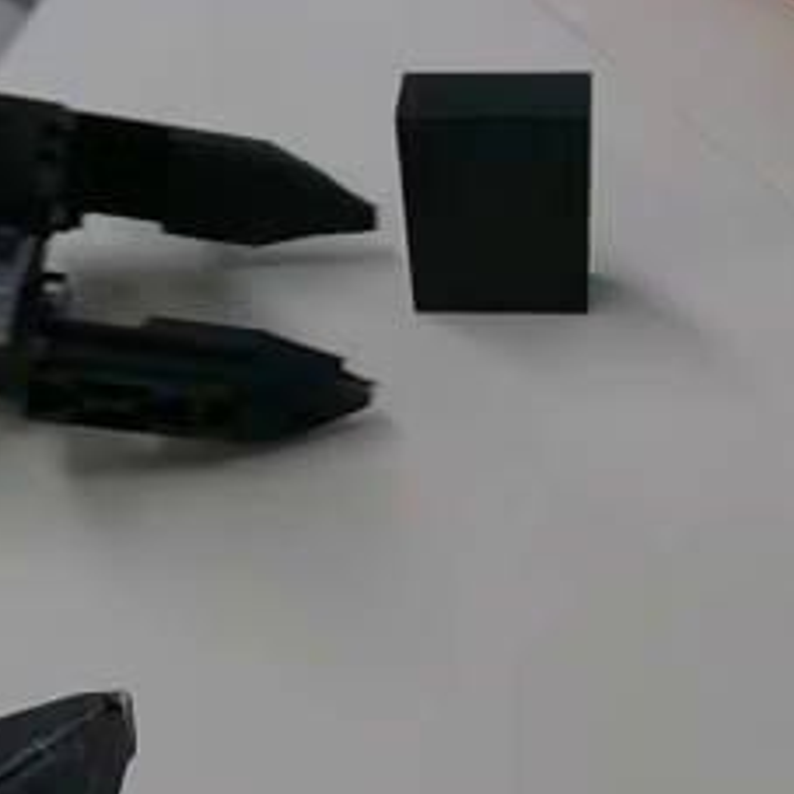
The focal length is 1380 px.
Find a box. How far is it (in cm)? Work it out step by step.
Position in the image: (501, 190)
Edges: (494, 75), (494, 313)
Apparent size = 313 - 75 = 238 px
Actual size ≈ 5.7 cm
Depth = focal length * actual size / apparent size = 1380 * 5.7 / 238 = 33.1 cm
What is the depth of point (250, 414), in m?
0.30
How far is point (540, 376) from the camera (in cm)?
33.3
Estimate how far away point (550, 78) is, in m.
0.31
